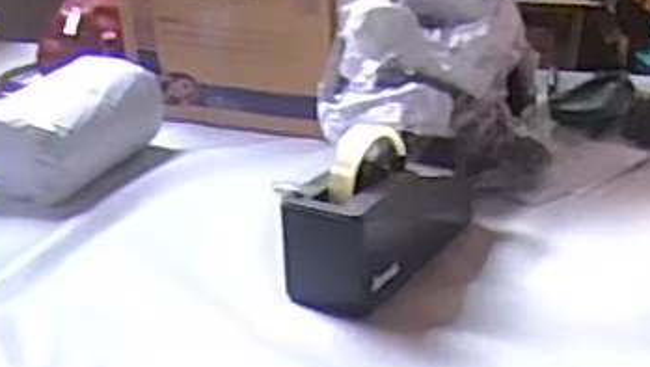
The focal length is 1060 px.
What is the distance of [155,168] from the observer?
1.108 metres

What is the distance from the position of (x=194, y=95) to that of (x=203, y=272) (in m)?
0.379

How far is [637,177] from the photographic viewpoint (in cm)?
101.3

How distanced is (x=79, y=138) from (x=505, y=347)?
19.22 inches

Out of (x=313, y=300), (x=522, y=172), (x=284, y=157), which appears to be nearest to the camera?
(x=313, y=300)

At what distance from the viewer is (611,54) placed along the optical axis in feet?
7.473

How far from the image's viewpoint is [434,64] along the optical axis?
986 millimetres

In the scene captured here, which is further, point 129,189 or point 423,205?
point 129,189

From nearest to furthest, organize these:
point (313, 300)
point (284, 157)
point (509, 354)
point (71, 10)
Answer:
point (509, 354)
point (313, 300)
point (284, 157)
point (71, 10)

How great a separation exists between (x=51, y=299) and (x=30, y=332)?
37 millimetres

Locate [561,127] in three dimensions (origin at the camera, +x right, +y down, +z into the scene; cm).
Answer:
(26.4, -6.2, 116.7)

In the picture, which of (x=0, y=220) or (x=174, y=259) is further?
(x=0, y=220)

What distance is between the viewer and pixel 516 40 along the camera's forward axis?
3.435 ft

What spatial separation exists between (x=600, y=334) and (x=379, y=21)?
0.368 meters

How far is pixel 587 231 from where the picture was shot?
3.024ft

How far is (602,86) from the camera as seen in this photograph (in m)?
1.163

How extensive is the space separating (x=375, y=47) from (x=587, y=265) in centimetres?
28.6

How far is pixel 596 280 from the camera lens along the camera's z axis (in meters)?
0.845

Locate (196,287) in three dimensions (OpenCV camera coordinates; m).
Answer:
(-0.102, 0.083, 0.857)

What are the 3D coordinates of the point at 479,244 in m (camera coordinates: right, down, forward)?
(0.135, 0.054, 0.917)

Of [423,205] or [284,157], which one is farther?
[284,157]

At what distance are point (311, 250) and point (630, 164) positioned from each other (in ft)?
1.291

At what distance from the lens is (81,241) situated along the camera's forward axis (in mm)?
920
